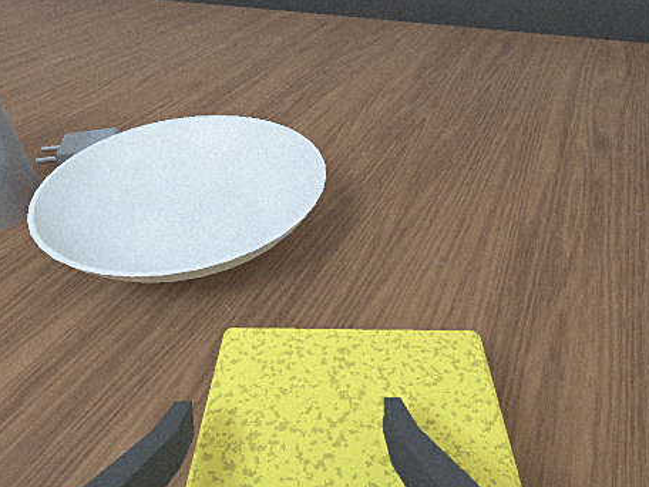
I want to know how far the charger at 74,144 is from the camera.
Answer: The charger at 74,144 sits about 36.5 centimeters away.
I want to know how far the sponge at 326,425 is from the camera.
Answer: The sponge at 326,425 sits about 16.3 centimeters away.
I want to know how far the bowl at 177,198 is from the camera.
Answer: The bowl at 177,198 sits about 32.3 centimeters away.
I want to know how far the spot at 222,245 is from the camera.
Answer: The spot at 222,245 sits about 28.2 centimeters away.
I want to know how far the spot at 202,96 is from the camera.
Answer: The spot at 202,96 sits about 47.2 centimeters away.
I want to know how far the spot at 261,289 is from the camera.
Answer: The spot at 261,289 sits about 25.8 centimeters away.
